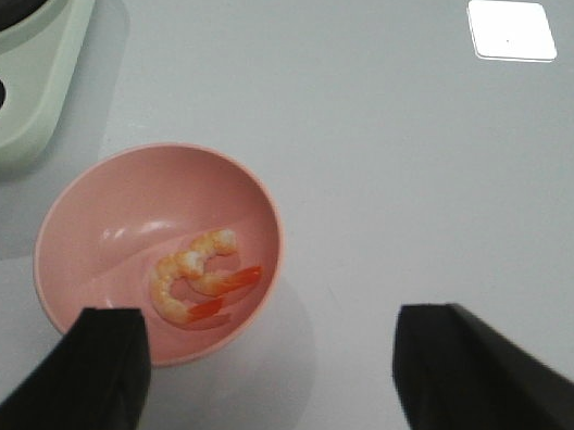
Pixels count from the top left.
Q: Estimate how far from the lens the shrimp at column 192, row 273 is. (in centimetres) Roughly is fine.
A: about 32 centimetres
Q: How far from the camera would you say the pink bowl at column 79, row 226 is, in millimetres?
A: about 311 millimetres
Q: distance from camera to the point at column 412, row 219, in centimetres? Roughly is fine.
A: about 37 centimetres
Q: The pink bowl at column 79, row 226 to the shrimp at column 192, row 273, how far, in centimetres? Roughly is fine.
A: about 7 centimetres
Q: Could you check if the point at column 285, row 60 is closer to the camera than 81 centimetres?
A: yes
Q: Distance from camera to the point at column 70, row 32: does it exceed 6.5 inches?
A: yes
